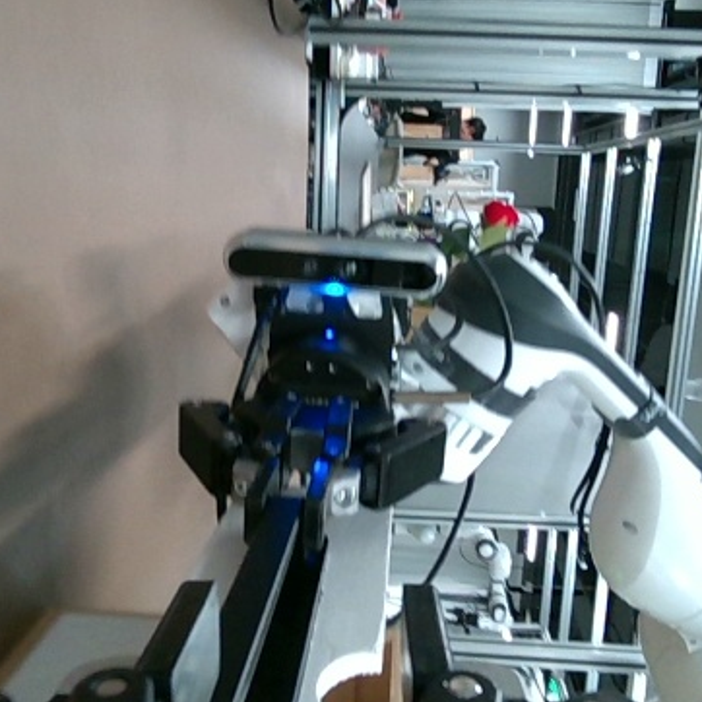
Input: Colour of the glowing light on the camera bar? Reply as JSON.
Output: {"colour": "blue"}
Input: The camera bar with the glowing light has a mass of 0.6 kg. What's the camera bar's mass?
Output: The camera bar's mass is 0.6 kg.
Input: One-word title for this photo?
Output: Robotics
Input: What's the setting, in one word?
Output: Lab
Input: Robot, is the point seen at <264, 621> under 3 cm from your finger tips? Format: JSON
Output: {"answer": false}
